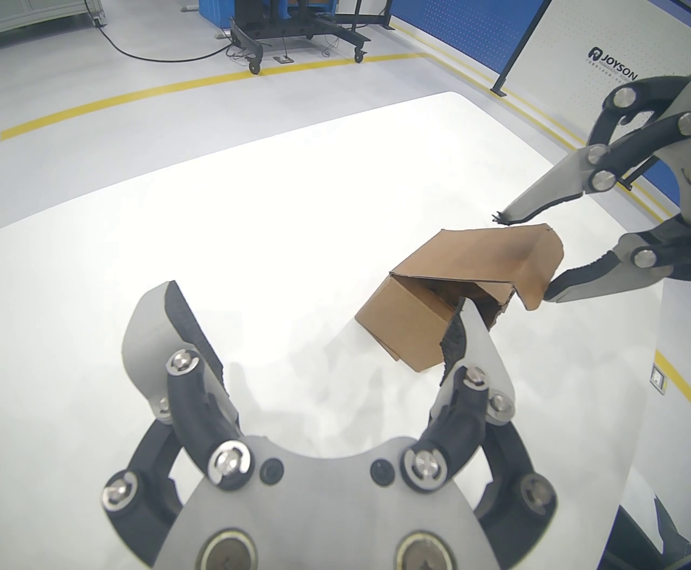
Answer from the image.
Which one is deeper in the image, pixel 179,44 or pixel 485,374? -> Pixel 179,44
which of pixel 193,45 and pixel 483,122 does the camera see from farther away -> Pixel 193,45
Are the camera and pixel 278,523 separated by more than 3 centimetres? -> Yes
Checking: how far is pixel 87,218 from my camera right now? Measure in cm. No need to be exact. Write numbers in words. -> Twenty-four centimetres
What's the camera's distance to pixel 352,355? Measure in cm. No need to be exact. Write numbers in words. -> Twenty-four centimetres
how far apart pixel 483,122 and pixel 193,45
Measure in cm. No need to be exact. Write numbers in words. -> Two hundred thirty centimetres
